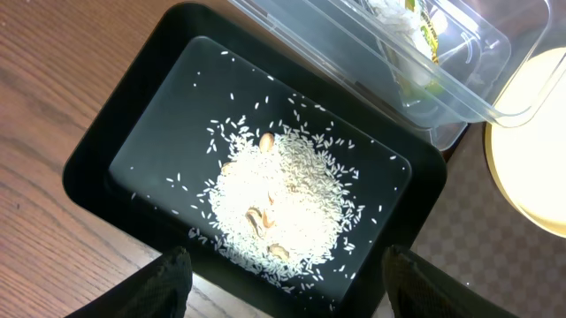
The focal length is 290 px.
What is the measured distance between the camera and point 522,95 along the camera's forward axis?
0.622 feet

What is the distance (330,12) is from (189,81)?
14.0 centimetres

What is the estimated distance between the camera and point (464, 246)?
279mm

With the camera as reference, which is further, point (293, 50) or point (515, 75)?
point (293, 50)

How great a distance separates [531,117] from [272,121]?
0.623 ft

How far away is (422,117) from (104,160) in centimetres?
29.2

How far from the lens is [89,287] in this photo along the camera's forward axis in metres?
0.255

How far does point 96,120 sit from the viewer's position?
0.222m

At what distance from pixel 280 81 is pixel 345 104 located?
6.4 cm

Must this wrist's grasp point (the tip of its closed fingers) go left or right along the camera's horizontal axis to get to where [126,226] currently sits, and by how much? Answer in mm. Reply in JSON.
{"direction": "left", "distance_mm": 126}

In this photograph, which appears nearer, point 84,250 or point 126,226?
point 126,226

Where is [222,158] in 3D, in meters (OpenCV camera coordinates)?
(-0.058, -0.001, 0.264)

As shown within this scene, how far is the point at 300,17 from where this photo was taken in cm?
24.4

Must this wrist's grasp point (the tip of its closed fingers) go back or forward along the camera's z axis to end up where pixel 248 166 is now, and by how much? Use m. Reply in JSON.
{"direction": "forward", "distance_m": 0.170}

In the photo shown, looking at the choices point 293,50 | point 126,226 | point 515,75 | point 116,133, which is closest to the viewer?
point 515,75

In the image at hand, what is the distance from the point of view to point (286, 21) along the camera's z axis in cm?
26.3

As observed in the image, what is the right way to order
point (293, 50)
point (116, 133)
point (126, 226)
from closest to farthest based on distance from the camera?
point (126, 226), point (116, 133), point (293, 50)

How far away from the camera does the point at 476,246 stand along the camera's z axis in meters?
0.279

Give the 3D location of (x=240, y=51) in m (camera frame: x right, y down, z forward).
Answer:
(-0.041, -0.100, 0.266)

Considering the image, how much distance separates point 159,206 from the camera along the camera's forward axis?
0.259 metres

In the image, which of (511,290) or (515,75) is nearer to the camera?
(515,75)

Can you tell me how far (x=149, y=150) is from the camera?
0.261 metres

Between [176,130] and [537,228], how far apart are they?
36.6 cm

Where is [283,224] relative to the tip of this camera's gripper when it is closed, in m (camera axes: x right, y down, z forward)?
(-0.001, 0.026, 0.169)

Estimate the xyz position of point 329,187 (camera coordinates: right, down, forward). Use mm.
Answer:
(41, 26, 268)

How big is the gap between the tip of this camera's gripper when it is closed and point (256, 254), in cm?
17.8

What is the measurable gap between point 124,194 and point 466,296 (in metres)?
0.269
